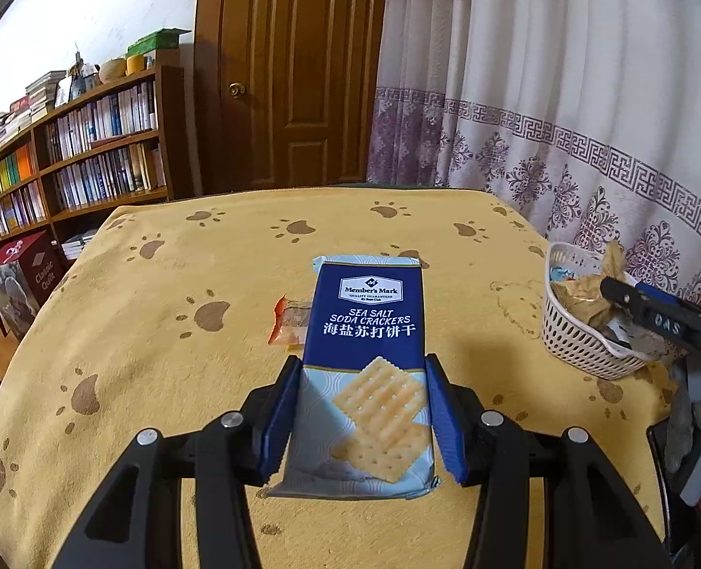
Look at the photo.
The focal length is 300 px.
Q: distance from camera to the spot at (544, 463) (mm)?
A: 57 mm
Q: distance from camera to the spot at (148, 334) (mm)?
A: 251 mm
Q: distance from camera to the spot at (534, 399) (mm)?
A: 222 mm
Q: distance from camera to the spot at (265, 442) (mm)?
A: 70 mm
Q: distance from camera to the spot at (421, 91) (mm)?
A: 832 mm
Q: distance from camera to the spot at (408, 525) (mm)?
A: 147 mm
